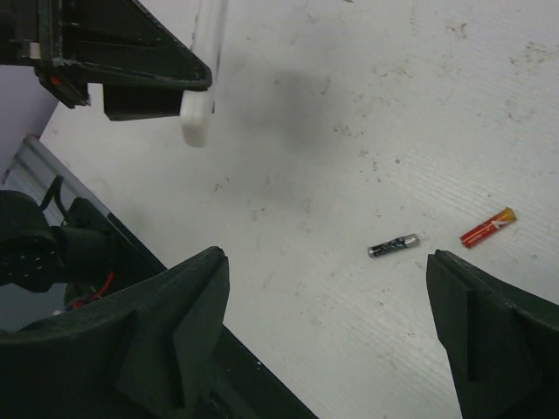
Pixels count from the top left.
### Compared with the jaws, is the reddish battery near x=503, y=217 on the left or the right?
right

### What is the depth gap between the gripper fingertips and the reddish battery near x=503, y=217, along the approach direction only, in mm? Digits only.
93

